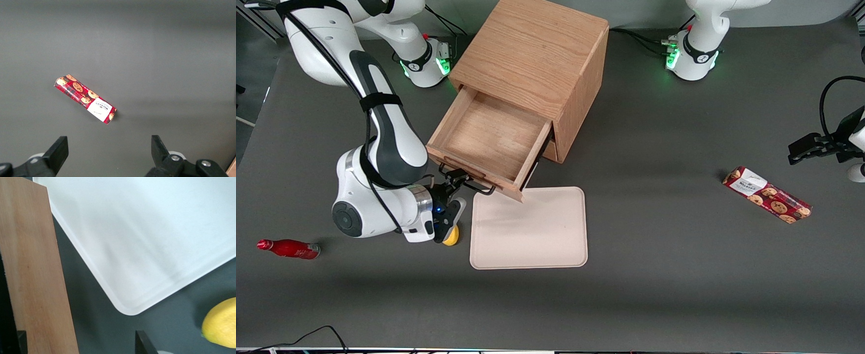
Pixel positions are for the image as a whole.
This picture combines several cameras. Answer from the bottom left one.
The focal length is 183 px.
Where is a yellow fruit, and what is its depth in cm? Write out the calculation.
Location: (224, 322)
Edges: (221, 302), (221, 345)
Size in the image = 345 - 302 = 43 px
Physical size: about 5.8 cm
Distance = focal length * physical size / size in the image = 183 * 5.8 / 43 = 24.7 cm
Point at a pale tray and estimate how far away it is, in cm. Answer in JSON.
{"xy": [146, 228], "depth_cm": 30.6}
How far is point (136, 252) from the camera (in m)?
0.32
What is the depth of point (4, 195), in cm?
17.6
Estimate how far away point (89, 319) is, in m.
0.39
